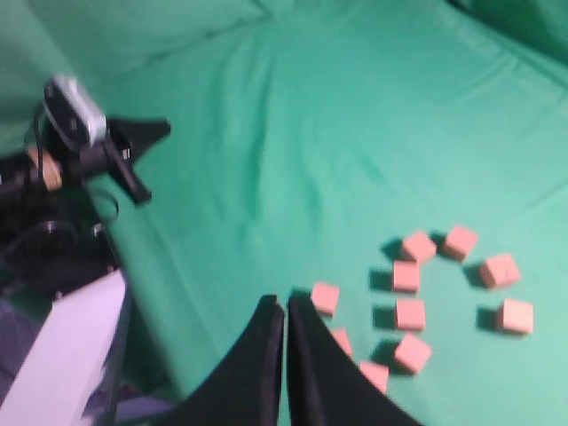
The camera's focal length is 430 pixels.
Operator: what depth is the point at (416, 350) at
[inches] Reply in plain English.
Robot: Measured from the camera, the point at (416, 350) is 18.7 inches away.
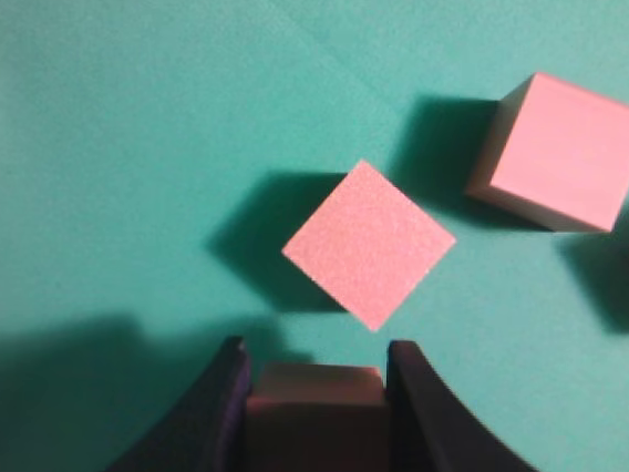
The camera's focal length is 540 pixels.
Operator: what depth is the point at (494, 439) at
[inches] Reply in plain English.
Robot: Measured from the camera, the point at (494, 439) is 3.3 inches away.
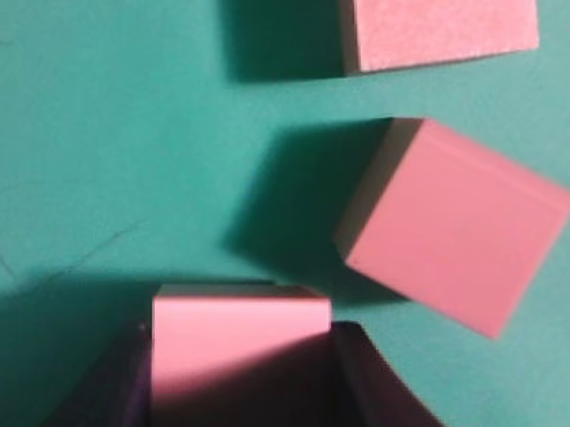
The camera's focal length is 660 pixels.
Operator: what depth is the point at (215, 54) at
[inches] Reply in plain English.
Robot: Measured from the camera, the point at (215, 54) is 5.6 inches away.
